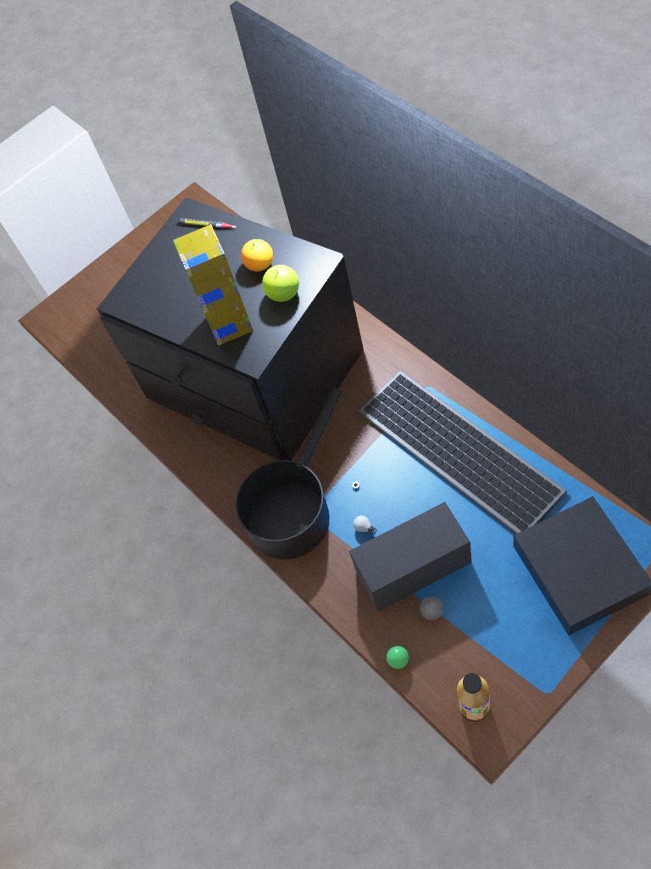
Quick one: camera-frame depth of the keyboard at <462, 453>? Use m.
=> Depth: 1.9 meters.
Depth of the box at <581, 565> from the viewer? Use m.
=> Roughly 1.8 meters from the viewpoint.
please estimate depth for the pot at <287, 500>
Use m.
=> 2.0 meters from the camera.
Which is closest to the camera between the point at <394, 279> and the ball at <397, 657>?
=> The ball at <397, 657>, by the look of it.
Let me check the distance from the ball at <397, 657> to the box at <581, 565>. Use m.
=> ~0.4 meters
